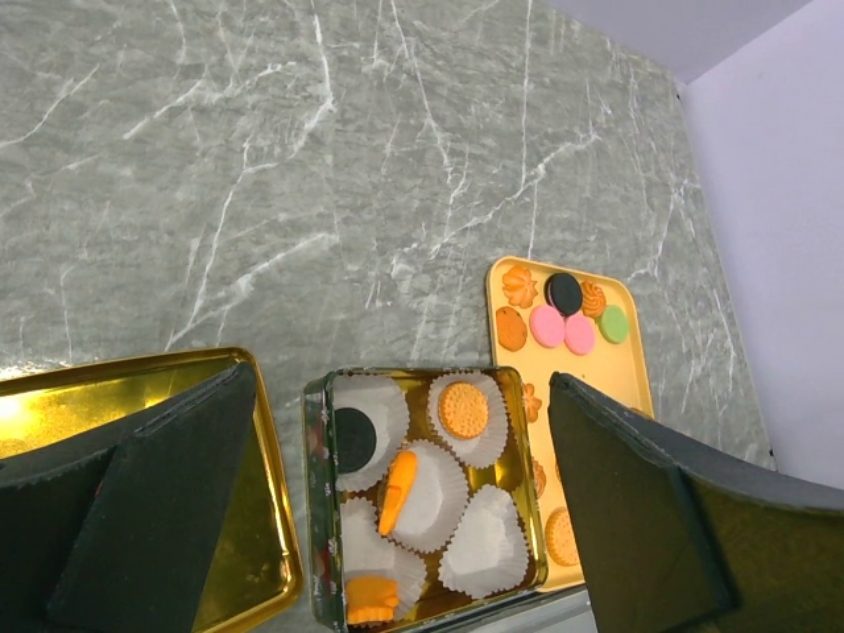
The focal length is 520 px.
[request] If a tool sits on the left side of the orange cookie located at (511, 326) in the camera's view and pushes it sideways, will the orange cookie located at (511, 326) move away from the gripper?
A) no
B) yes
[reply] B
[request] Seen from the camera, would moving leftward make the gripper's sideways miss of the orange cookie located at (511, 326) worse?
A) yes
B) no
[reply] A
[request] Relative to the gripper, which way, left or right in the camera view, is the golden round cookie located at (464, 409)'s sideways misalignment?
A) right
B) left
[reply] A
